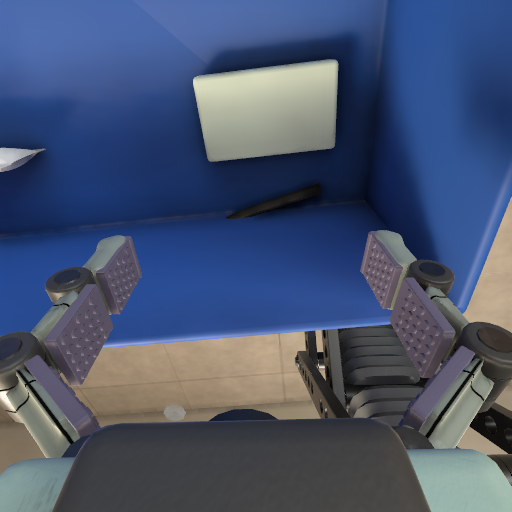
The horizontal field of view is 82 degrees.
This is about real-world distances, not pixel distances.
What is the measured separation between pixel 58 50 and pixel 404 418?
343mm

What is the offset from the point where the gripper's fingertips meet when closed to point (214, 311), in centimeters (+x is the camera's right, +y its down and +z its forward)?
(-2.7, 4.1, 6.8)

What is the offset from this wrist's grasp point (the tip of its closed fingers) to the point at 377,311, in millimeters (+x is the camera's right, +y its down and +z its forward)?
(81, 38, 52)

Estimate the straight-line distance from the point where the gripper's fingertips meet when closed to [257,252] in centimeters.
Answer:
12.6

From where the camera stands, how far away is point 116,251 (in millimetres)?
122

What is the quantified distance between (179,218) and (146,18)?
17.8 centimetres

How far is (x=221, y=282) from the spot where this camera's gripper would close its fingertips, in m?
0.10

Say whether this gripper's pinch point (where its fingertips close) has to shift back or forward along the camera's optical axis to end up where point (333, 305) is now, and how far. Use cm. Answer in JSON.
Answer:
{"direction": "forward", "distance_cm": 6.1}

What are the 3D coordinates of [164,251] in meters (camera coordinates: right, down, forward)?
(-0.088, -0.004, 0.284)

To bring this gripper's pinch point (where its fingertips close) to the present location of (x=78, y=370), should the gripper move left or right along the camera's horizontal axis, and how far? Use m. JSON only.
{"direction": "left", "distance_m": 0.054}

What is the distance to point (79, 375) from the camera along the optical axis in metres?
0.09

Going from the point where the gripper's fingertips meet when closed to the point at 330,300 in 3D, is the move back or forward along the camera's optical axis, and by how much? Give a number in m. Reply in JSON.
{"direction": "forward", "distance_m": 0.065}

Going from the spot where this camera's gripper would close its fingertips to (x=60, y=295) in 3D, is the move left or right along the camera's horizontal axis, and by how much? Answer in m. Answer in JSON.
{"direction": "left", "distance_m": 0.065}

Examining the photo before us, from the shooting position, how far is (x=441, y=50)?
17.5 cm

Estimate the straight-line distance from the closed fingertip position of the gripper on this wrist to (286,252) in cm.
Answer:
12.4

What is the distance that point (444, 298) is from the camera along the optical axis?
97 millimetres

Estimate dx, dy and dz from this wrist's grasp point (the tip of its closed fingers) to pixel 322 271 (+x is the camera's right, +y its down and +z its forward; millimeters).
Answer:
(55, 14, 93)

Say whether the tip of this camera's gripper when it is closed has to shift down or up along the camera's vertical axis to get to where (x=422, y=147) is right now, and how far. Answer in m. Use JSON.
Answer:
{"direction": "up", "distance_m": 0.074}

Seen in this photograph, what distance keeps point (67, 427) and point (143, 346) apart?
5.364 ft

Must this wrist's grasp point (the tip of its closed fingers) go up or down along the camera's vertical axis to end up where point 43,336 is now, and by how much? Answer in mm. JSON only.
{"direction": "down", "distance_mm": 26}
